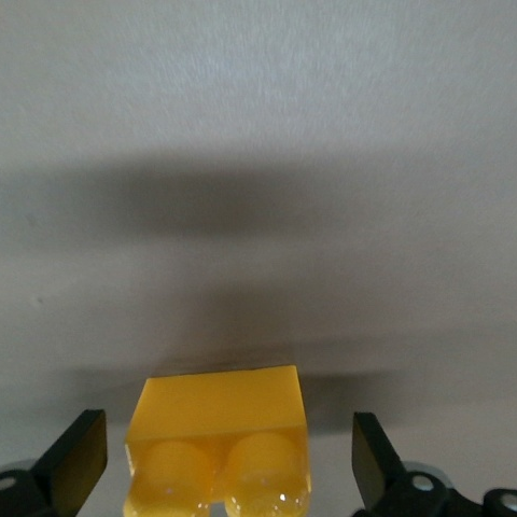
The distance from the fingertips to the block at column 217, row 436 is 2.4 cm.
